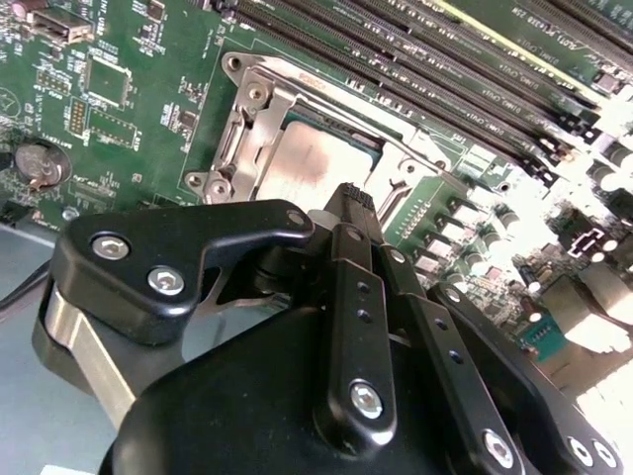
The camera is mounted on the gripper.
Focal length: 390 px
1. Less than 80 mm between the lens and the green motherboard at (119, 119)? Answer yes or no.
no
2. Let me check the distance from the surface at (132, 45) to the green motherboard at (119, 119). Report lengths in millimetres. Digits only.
32
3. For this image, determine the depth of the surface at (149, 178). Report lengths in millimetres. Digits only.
181
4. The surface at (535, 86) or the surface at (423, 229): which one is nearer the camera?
surface at (535, 86)
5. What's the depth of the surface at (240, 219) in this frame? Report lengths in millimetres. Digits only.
102
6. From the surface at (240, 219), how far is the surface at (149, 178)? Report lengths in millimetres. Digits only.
100
